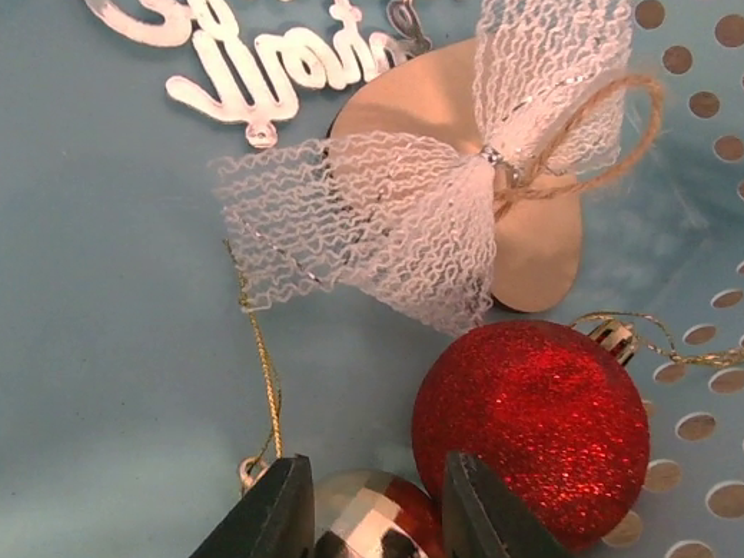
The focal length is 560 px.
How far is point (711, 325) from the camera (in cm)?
14.8
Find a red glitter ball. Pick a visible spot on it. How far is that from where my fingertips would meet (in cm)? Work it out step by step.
Where the fingertips would meet: at (379, 488), depth ~ 9.5 cm
Red glitter ball: at (528, 397), depth ~ 10.4 cm
Ahead = object depth - fingertip depth = 10.4 - 9.5 = 0.9 cm
Right of the fingertips ~ 2.8 cm
Down from the fingertips ~ -1.4 cm
Total distance = sqrt(ahead**2 + right**2 + down**2) = sqrt(0.9**2 + 2.8**2 + (-1.4)**2) = 3.3 cm
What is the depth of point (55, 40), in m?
0.116
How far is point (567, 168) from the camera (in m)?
0.139
